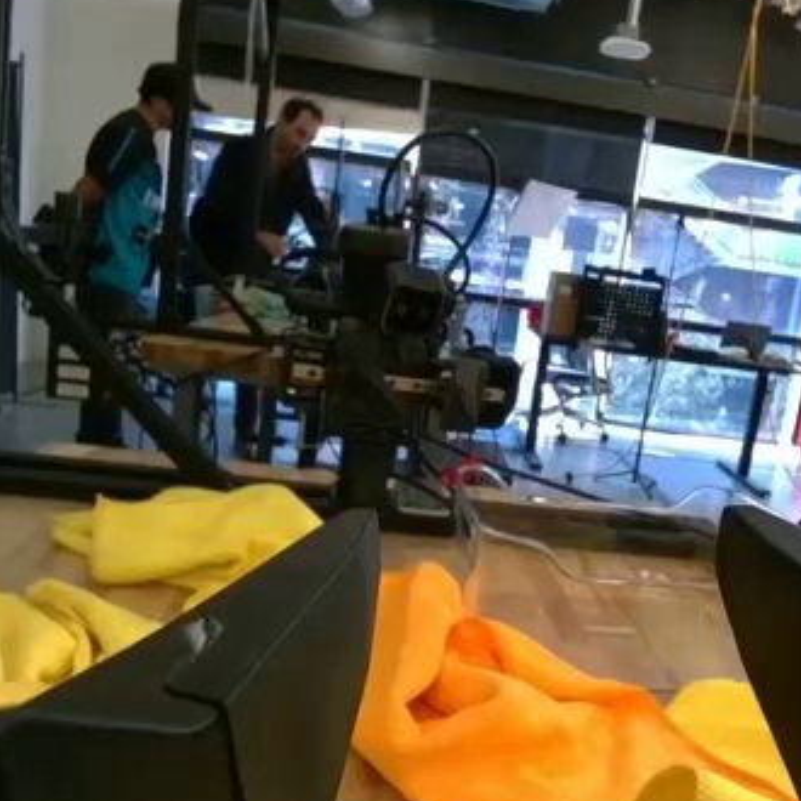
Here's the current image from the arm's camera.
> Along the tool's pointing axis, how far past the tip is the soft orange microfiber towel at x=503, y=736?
22.0cm forward.
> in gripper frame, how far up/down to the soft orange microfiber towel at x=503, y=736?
23.6cm down.
